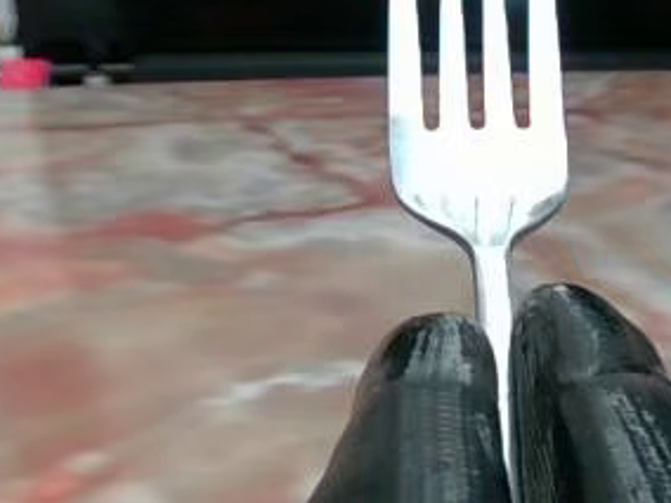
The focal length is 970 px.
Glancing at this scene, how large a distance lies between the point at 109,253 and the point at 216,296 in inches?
3.29

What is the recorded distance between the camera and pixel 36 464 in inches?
12.65

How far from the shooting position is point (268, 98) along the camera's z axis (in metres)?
0.83

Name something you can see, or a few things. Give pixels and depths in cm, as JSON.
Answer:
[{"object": "fork", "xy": [480, 180], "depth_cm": 12.7}]

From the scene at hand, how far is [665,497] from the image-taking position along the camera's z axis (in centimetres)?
6.2

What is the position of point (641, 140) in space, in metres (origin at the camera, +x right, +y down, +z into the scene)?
(0.212, -0.077, 0.650)

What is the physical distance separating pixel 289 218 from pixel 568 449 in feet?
1.52

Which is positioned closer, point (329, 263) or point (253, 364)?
point (253, 364)

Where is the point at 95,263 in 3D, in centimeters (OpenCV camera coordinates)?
(-11.8, 0.6, 48.4)

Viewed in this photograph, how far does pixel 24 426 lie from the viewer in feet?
1.13

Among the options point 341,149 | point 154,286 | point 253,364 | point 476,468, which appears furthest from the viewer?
point 341,149

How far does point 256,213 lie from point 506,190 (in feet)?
1.38

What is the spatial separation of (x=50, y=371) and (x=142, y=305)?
6.3 centimetres

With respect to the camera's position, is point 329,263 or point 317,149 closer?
point 329,263

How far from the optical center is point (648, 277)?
43.5cm

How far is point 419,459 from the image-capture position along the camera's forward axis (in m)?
0.07

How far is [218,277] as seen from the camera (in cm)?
45.8

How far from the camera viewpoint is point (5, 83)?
4.358ft
